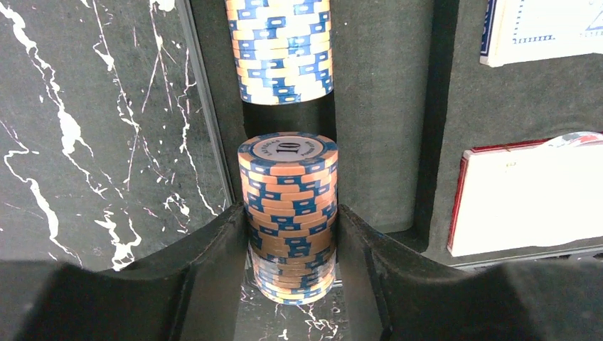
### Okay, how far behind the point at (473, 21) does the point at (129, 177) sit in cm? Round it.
8 centimetres

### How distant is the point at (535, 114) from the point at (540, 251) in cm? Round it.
10 centimetres

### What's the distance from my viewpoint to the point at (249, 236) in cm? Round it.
14 centimetres

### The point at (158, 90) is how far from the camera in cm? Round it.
18 centimetres

